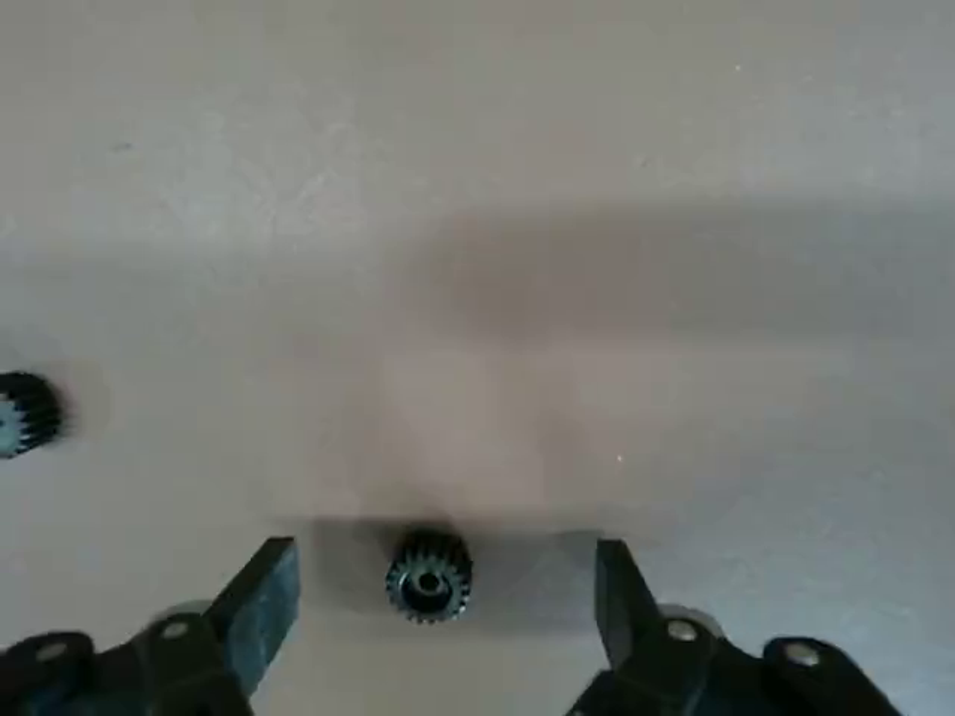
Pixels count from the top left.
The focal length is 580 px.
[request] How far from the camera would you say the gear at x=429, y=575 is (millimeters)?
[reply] 151 millimeters or so.
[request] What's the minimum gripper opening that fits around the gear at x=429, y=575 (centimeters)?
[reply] Something like 2.2 centimeters.
